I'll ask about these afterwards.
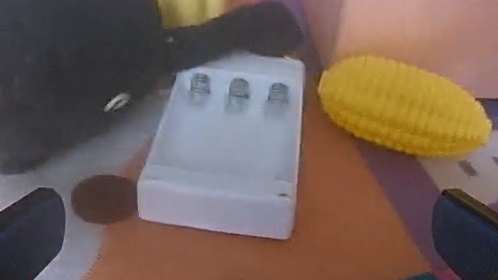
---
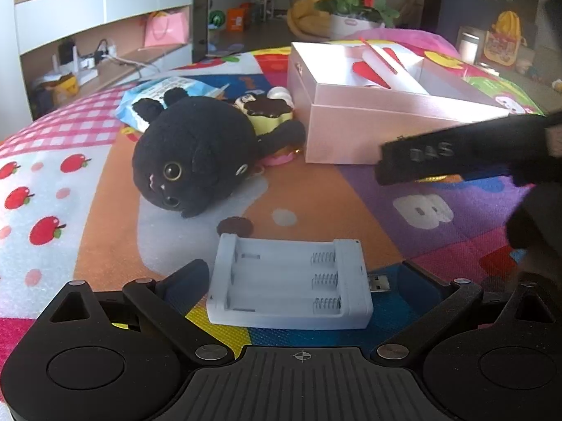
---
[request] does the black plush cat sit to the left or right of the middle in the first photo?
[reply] left
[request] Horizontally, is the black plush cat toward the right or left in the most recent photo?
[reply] left
